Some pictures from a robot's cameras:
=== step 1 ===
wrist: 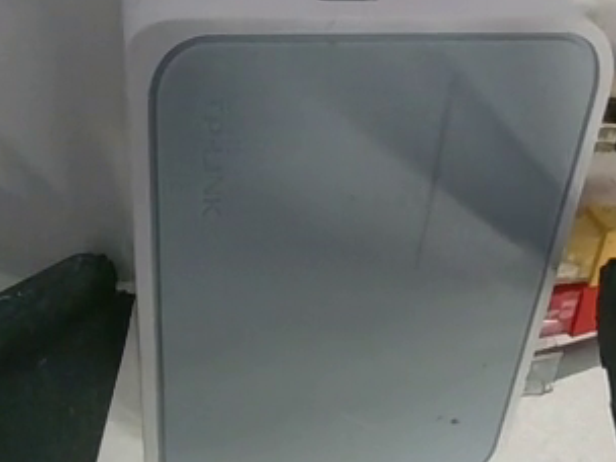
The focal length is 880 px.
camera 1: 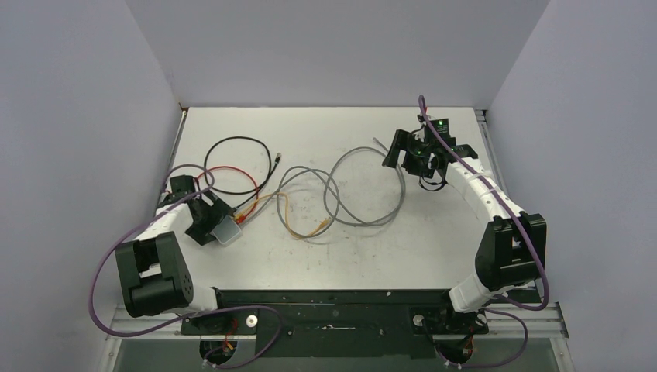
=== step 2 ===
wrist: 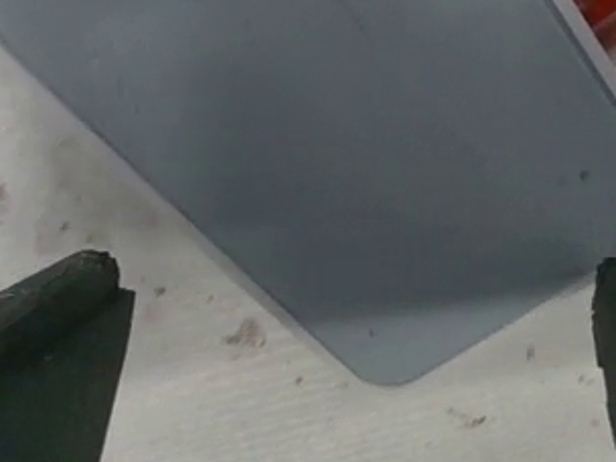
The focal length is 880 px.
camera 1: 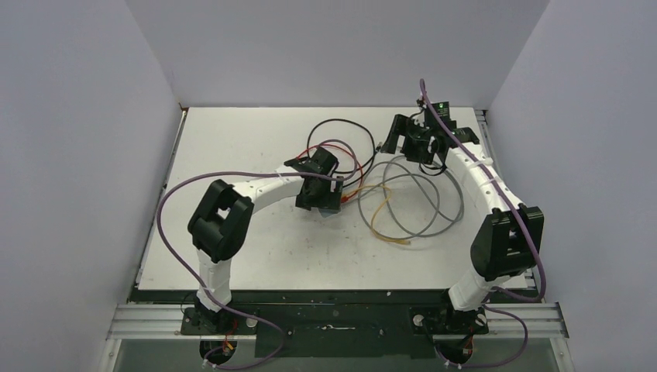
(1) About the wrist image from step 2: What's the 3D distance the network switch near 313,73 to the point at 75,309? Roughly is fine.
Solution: ~5 centimetres
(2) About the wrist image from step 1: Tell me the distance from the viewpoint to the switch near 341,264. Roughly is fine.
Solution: ~13 centimetres
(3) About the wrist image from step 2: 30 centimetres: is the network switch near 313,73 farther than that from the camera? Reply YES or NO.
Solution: NO
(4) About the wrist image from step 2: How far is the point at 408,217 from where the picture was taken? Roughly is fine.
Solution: ~14 centimetres
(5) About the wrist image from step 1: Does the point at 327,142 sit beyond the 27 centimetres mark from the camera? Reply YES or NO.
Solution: NO
